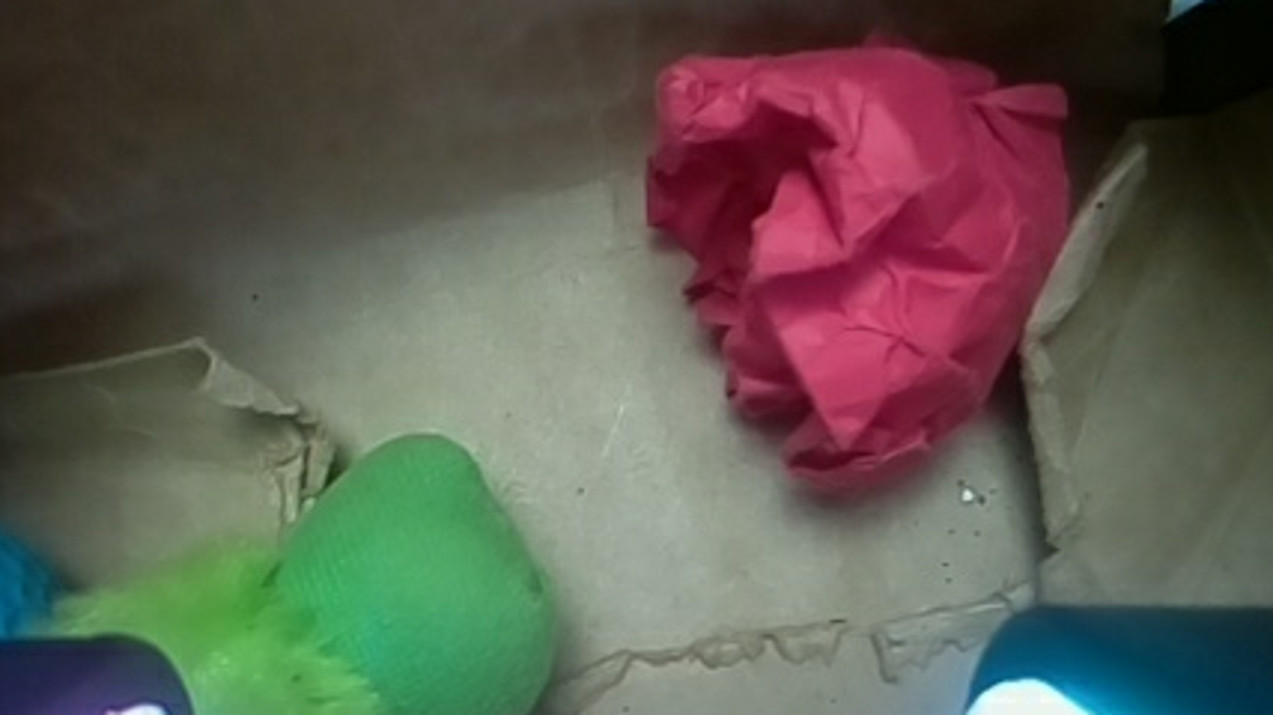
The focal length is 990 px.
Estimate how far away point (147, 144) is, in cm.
13.9
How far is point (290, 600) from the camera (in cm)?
10.6
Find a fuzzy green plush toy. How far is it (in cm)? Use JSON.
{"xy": [344, 665], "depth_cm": 10.3}
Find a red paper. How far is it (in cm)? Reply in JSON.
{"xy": [869, 198], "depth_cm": 10.1}
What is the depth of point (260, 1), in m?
0.128
